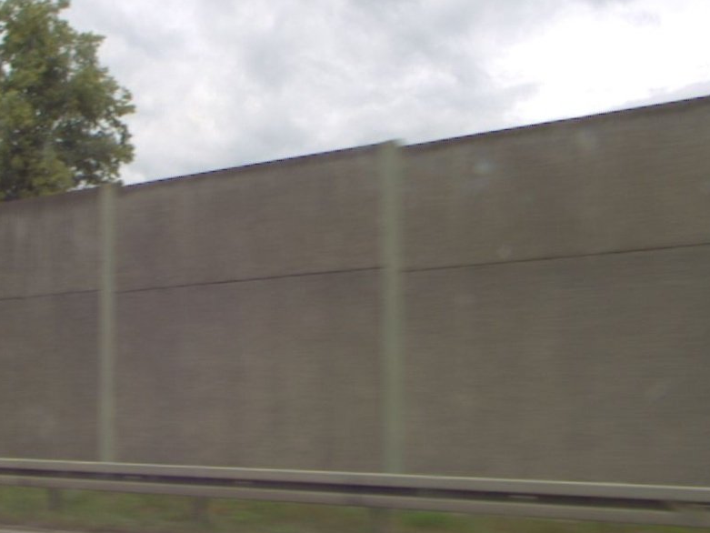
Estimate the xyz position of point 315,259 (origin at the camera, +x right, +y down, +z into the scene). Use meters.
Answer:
(-0.50, -0.08, 10.93)

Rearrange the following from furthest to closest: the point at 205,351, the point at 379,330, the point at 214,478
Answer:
the point at 205,351 > the point at 379,330 > the point at 214,478

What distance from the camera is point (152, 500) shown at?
1052 centimetres

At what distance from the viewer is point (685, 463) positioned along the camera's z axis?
367 inches

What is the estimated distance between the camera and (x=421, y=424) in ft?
33.5

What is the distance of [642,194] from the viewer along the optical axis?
9869 millimetres

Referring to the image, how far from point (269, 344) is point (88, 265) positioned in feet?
9.94

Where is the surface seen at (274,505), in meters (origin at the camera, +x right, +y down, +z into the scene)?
(-0.89, 2.57, 9.89)

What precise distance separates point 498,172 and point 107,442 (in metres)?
5.87

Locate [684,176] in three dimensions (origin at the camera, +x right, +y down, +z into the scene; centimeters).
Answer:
(311, -79, 976)

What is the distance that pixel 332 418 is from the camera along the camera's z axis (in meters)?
10.6

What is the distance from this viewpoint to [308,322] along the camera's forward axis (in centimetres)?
1085

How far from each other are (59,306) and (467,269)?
565 cm

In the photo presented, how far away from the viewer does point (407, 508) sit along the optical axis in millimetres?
8100

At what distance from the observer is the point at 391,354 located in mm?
10429

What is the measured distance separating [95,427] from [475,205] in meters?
5.63

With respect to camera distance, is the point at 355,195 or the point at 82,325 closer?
the point at 355,195

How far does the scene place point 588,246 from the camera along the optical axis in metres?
9.93

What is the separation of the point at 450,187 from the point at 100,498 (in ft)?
17.9

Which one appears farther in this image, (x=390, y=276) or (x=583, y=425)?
(x=390, y=276)

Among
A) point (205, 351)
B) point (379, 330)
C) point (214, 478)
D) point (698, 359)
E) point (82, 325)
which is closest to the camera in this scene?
point (214, 478)

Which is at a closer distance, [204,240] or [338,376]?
[338,376]

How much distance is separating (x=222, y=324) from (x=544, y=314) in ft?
12.5
